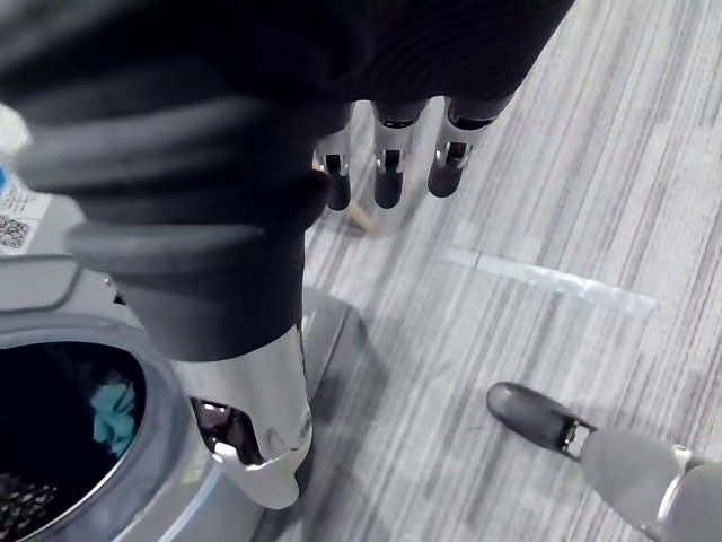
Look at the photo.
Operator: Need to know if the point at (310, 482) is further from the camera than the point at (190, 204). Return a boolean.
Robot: true
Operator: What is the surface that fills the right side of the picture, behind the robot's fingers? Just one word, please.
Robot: Floor
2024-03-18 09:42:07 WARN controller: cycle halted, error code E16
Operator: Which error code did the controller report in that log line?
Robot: The controller reported error code E16.
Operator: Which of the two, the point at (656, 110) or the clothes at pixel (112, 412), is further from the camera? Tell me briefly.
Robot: The point at (656, 110) sits farther back.
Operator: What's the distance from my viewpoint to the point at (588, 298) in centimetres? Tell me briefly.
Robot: The camera is 55.1cm from the point at (588, 298).
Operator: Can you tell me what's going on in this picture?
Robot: A robotic hand with black and silver parts hovers over a grey striped floor, next to an open front-loading machine with fabric inside.
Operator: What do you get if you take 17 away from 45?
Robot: Taking 17 away from 45 leaves 28.
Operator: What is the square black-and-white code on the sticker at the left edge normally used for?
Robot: Scanning to open information
